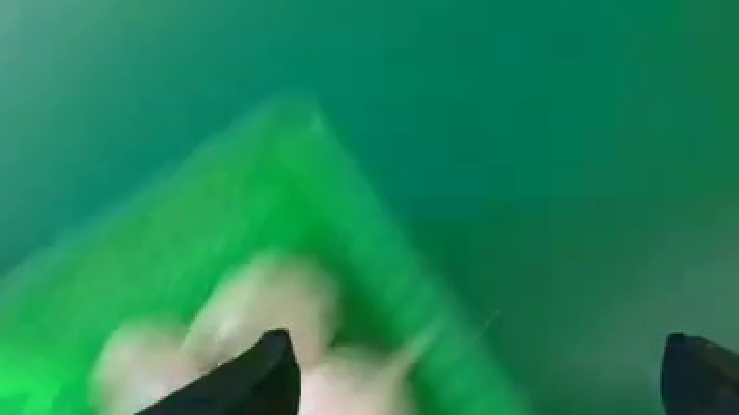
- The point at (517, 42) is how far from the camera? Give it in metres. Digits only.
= 0.223
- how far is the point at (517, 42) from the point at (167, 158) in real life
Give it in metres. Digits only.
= 0.123
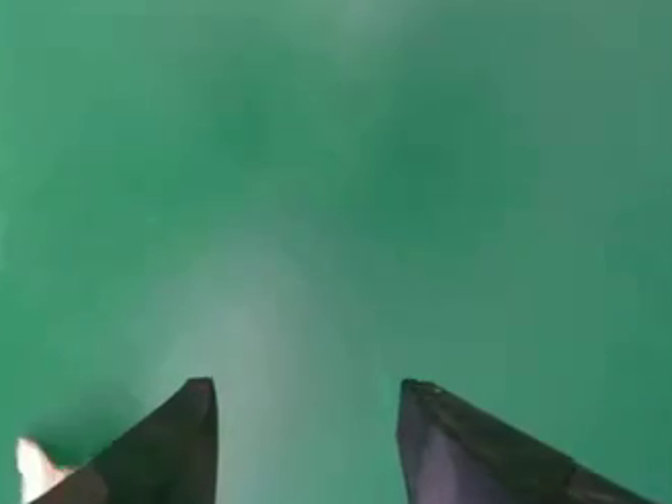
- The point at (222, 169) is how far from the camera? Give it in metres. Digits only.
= 0.159
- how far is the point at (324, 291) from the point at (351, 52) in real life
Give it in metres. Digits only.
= 0.058
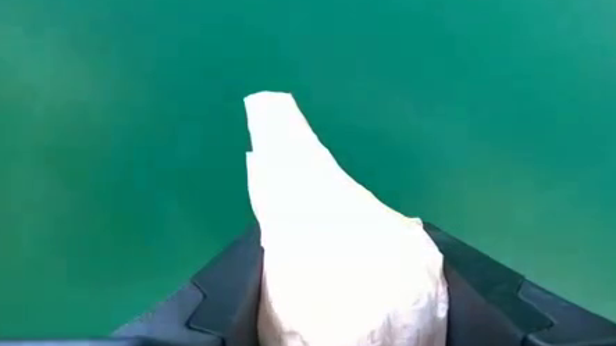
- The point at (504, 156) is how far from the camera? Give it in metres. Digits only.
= 0.156
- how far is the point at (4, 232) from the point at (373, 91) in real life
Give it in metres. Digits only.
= 0.124
